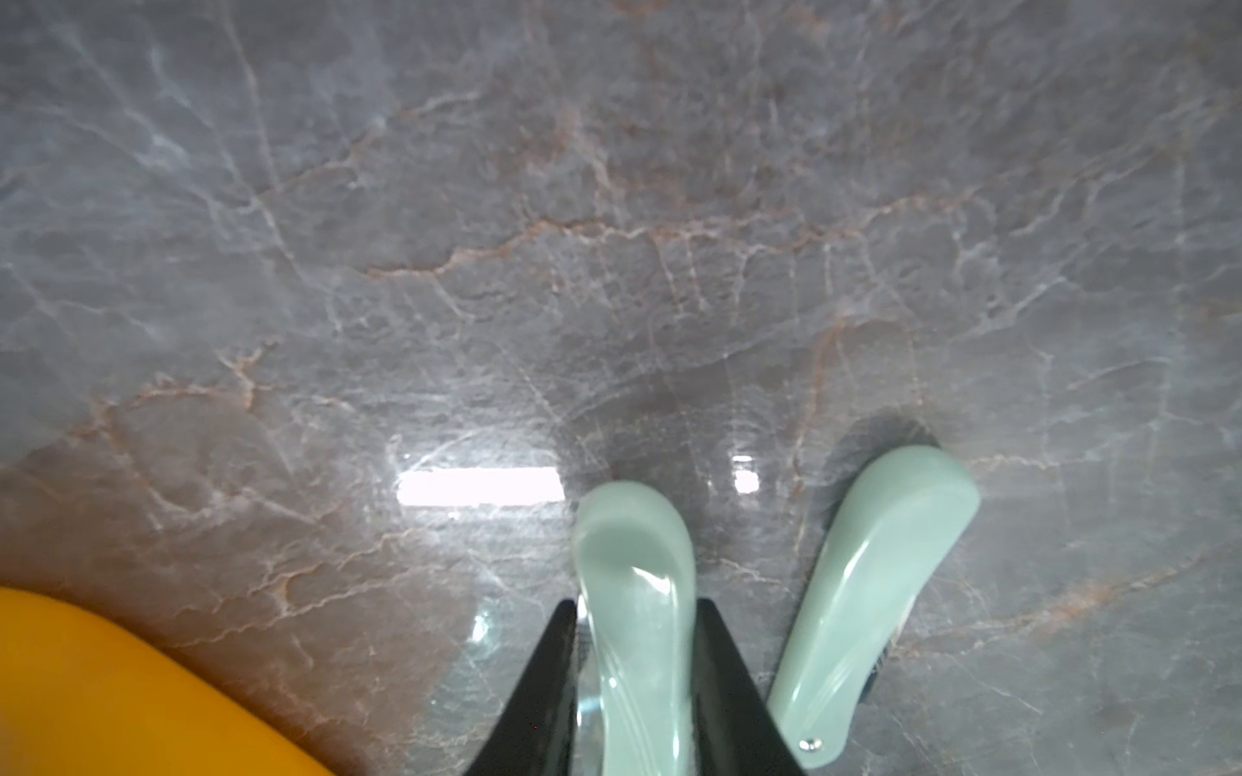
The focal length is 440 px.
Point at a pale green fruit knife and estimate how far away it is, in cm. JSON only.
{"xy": [912, 499], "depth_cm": 8.4}
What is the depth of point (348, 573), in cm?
10.1
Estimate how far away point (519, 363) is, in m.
0.080
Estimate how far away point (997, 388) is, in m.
0.083
